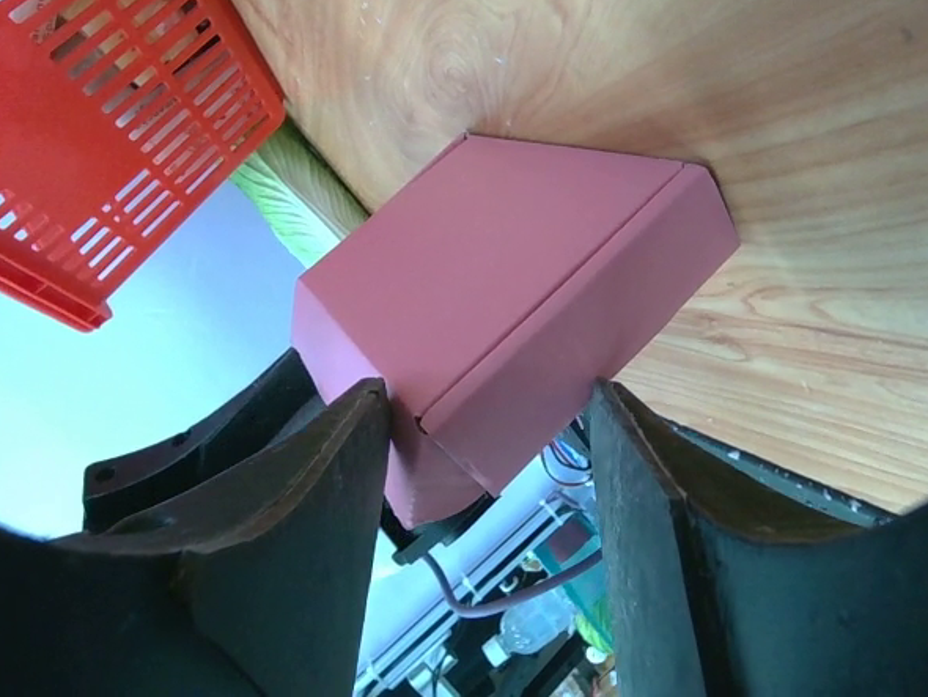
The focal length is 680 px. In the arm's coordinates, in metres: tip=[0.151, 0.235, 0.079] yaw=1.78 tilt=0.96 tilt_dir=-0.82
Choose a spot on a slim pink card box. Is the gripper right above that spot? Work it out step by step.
Slim pink card box: at (497, 291)
Going straight down, the gripper lands at: (693, 207)
Error right in the image ≈ -0.014 m
Error up in the image ≈ -0.003 m
Image right, in the arm's axes = (cos(yaw), sin(yaw)) = (cos(1.78), sin(1.78)) = (-0.208, 0.978)
Image up, in the arm's axes = (-sin(yaw), cos(yaw)) = (-0.978, -0.208)
Move = error right × image right + error up × image up = -0.014 × (-0.208, 0.978) + (-0.003) × (-0.978, -0.208) = (0.006, -0.013) m
Target = tip + move = (0.151, 0.235) + (0.006, -0.013) = (0.157, 0.222) m
Distance to move = √(0.006² + (-0.013)²) = 0.014 m
Lined up (within 0.02 m)? 0.014 < 0.02, so yes
